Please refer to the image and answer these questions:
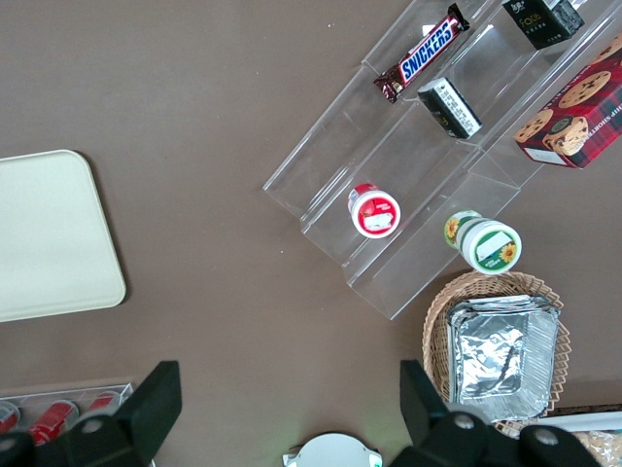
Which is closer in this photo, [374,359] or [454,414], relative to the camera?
[454,414]

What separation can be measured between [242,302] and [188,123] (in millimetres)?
291

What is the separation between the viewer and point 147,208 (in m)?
0.588

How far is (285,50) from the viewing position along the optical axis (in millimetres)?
529

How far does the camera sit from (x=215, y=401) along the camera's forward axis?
2.267 ft

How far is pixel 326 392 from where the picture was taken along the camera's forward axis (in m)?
0.694

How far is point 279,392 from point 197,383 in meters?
0.144

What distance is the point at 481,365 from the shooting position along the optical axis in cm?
60.3

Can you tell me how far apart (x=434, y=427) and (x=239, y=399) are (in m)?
0.666

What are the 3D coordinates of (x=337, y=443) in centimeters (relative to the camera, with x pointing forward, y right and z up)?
(71.4, 3.8, -39.2)

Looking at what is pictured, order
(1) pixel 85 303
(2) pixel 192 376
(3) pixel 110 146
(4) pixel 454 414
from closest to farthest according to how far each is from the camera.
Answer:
(4) pixel 454 414
(3) pixel 110 146
(1) pixel 85 303
(2) pixel 192 376

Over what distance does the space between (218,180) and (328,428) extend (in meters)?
0.496

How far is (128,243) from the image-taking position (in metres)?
0.603

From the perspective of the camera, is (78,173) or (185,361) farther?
(185,361)

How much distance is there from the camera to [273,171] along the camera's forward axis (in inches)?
22.73

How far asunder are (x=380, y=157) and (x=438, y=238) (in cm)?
14.8

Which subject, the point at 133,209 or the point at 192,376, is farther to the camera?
the point at 192,376

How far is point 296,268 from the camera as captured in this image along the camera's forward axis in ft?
2.046

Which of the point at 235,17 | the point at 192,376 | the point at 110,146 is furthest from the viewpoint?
the point at 192,376

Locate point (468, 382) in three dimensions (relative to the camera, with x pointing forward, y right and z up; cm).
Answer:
(60.7, 23.8, -23.8)

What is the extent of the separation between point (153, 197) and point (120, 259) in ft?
0.379

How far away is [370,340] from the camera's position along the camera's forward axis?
667 millimetres

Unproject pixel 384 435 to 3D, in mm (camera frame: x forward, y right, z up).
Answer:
(734, 128, -388)
